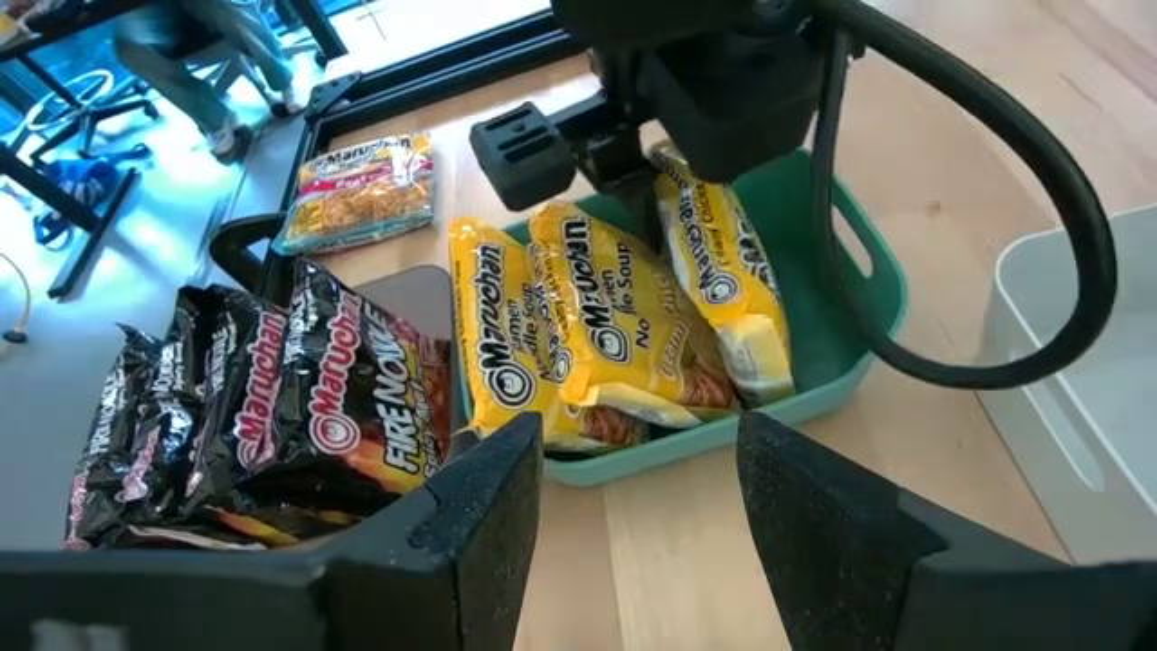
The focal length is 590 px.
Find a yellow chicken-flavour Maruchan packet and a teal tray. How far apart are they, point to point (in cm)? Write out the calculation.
Yellow chicken-flavour Maruchan packet: at (720, 264), depth ≈ 25.3 cm
Teal tray: at (828, 349), depth ≈ 32.5 cm
Offset across the image ≈ 8.7 cm
Depth offset = 32.5 − 25.3 = 7.2 cm
Total distance = √(offset across the image² + depth offset²) = √(8.7² + 7.2²) = 11.3 cm
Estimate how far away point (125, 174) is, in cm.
275.5
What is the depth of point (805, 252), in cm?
35.5
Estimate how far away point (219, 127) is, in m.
2.558
